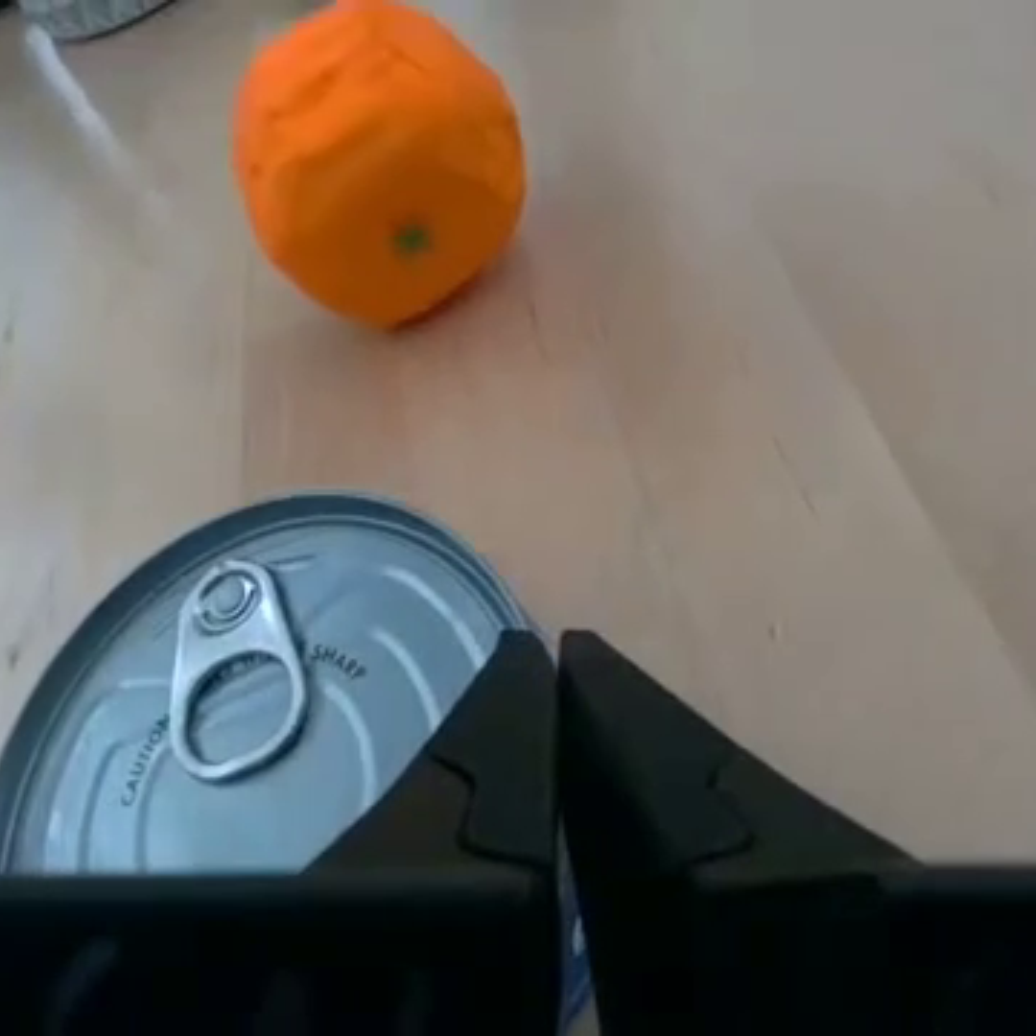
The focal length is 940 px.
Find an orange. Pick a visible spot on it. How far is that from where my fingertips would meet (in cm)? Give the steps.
Where the fingertips would meet: at (561, 669), depth ≈ 10.9 cm
Orange: at (375, 128), depth ≈ 20.4 cm
Ahead = object depth − fingertip depth = 20.4 − 10.9 = 9.5 cm
Right of the fingertips ≈ -3.1 cm
Down from the fingertips ≈ -10.2 cm
Straight-line distance = √(ahead² + right² + down²) = √(9.5² + (-3.1)² + (-10.2)²) = 14.3 cm
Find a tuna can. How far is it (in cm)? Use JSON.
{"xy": [248, 692], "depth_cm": 13.3}
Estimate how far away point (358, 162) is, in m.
0.206
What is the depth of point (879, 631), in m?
0.161
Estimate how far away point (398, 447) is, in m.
0.227
